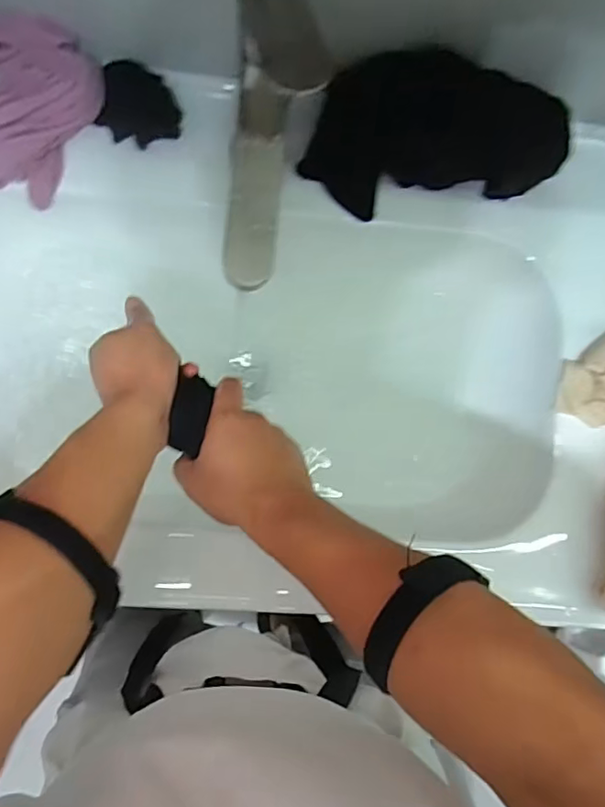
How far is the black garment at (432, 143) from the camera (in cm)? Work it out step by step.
Edges: (296, 164), (570, 123)
True size ≈ 25.5 cm
Size in pixels = √((570 − 296)² + (164 − 123)²) = 277 px
Focal length ≈ 570 px
Distance from the camera = focal length × true size ÷ size in pixels = 570 × 25.5 ÷ 277 = 52.5 cm
